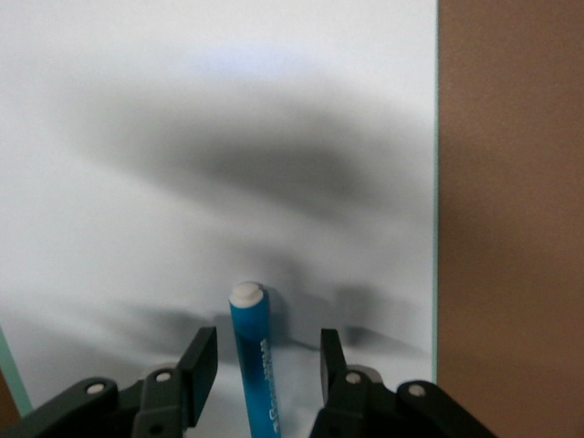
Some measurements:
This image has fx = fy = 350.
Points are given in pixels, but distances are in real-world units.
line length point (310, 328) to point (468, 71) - 12.9 centimeters
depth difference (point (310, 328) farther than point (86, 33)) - 3.5 centimeters
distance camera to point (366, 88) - 13.7 centimeters
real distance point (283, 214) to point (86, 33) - 10.4 centimeters
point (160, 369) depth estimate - 12.0 centimeters
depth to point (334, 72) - 13.5 centimeters
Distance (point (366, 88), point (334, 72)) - 1.4 centimeters
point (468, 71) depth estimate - 13.6 centimeters
